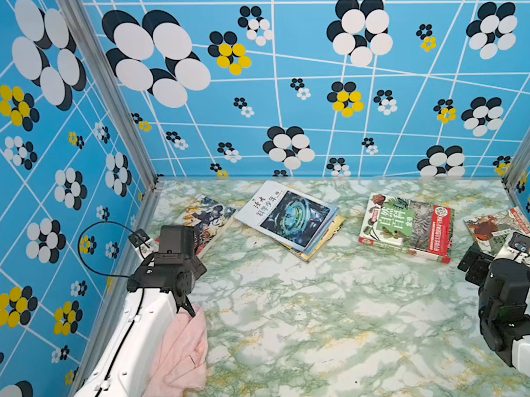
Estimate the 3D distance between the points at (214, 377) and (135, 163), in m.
0.708
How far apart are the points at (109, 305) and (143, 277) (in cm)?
53.2
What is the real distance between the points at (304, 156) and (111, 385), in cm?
88.3
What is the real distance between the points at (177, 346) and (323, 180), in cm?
65.8
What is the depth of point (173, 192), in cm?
119.1
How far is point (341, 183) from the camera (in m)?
1.216
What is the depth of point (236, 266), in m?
1.024
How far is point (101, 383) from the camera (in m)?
0.430
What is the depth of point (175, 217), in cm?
112.4
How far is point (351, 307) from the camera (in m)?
0.943
